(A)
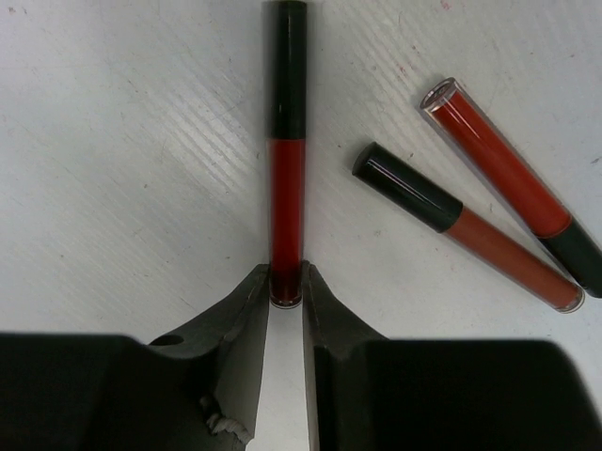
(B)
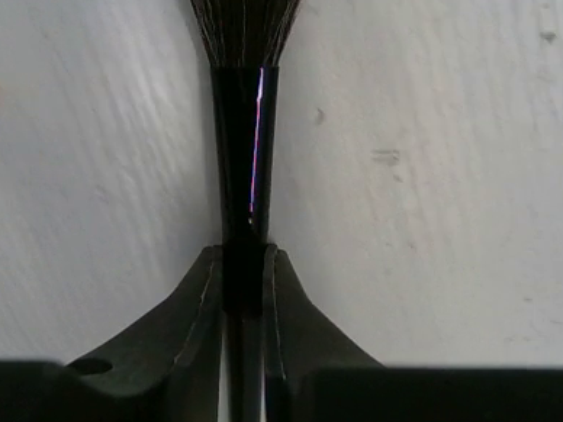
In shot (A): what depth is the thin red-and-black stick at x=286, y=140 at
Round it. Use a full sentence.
Relative to the camera, the thin red-and-black stick at x=286, y=140 sits at a depth of 12 cm.

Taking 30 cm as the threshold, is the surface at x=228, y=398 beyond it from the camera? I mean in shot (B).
no

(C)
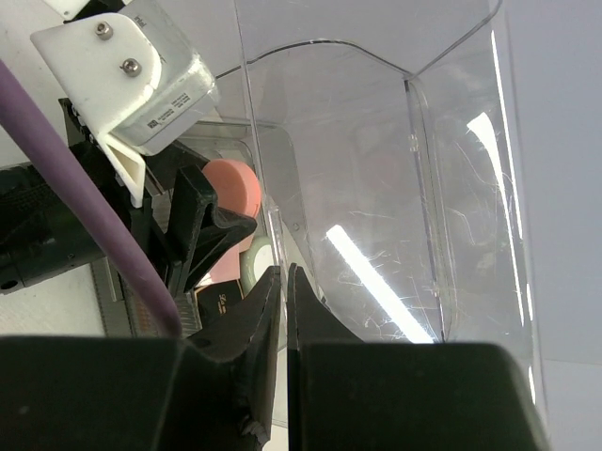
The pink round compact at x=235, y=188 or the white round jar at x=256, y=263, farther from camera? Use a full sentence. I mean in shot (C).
Ranking the pink round compact at x=235, y=188 and the white round jar at x=256, y=263 by depth, the farther comes out as the white round jar.

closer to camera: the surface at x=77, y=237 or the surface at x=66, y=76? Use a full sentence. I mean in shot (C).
Between the surface at x=77, y=237 and the surface at x=66, y=76, the one that comes first in depth is the surface at x=66, y=76.

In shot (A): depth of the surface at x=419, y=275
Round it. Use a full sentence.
The z-distance from the camera to the surface at x=419, y=275 is 15 cm.

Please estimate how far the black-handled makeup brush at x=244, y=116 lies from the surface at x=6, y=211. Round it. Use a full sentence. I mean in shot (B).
Taking depth into account, the black-handled makeup brush at x=244, y=116 and the surface at x=6, y=211 are 7 cm apart.

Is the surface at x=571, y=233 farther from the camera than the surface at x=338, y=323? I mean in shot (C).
yes

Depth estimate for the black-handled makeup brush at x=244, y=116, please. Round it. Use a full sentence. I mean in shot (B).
The distance between the camera and the black-handled makeup brush at x=244, y=116 comes out to 12 cm.

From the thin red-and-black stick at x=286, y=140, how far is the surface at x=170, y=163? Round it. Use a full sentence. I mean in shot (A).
Measured in 3D, the distance from the thin red-and-black stick at x=286, y=140 to the surface at x=170, y=163 is 4 cm.

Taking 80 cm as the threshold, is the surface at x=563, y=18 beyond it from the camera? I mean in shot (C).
no

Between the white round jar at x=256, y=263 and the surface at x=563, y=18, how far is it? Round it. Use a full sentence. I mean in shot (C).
The distance separating the surface at x=563, y=18 and the white round jar at x=256, y=263 is roughly 37 cm.

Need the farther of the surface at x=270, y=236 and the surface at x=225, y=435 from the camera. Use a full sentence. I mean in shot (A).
Of the surface at x=270, y=236 and the surface at x=225, y=435, the more remote from the camera is the surface at x=270, y=236.

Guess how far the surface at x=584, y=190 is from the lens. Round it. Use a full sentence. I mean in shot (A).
The estimated depth of the surface at x=584, y=190 from the camera is 13 cm.

